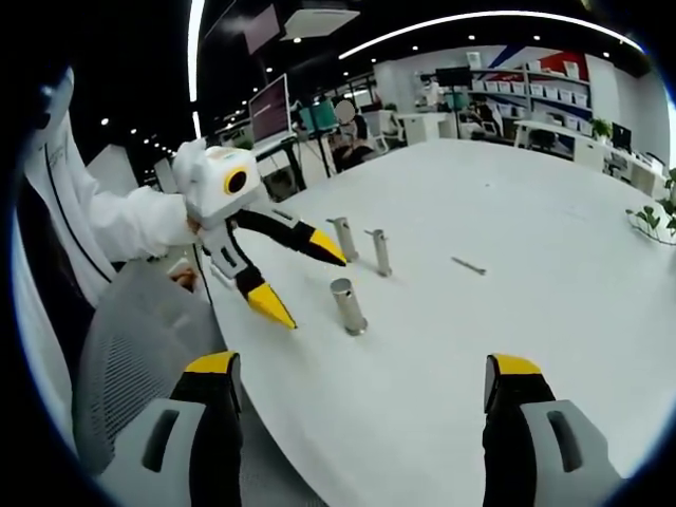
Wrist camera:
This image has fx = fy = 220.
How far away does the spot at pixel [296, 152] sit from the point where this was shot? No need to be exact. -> 2.04 meters.
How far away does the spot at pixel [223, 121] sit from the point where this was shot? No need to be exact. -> 3.78 meters.
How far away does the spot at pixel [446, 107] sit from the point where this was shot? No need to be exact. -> 3.02 meters.
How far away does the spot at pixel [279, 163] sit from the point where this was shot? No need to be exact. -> 1.90 meters.
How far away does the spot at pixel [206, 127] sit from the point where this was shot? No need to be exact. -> 3.58 meters.
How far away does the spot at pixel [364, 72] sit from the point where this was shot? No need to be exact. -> 4.46 meters.
